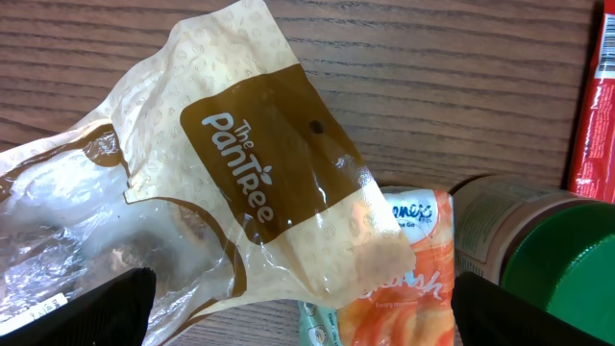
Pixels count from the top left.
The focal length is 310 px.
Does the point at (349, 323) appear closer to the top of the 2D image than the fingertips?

No.

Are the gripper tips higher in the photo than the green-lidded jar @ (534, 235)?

No.

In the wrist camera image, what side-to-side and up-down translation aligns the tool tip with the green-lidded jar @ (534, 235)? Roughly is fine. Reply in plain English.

9 centimeters to the right and 0 centimeters up, then it's aligned.

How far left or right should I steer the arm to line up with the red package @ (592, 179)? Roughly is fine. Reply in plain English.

My estimate is 16 centimeters to the right.

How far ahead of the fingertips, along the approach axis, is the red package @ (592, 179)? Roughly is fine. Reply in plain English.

Close to 8 centimeters.

